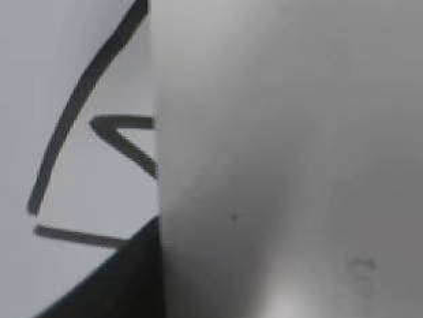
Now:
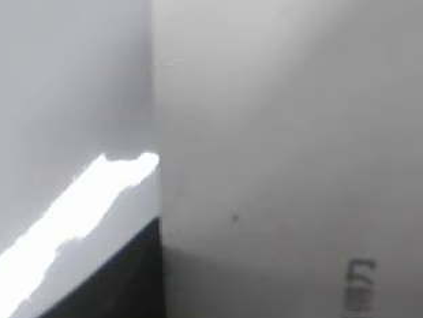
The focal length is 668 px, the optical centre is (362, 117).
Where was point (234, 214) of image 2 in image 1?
moved
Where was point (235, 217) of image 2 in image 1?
moved
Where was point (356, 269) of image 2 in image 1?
moved
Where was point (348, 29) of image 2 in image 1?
out of view
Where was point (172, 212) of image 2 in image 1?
moved
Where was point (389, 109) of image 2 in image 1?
out of view
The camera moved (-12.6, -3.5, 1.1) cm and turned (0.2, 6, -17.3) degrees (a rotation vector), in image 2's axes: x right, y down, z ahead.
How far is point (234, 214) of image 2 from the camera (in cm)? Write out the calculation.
Match in image 1: it moved, so can't triangulate
Depth ≈ 9.7 cm
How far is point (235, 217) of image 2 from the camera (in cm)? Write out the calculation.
Match in image 1: it moved, so can't triangulate
Depth ≈ 9.8 cm
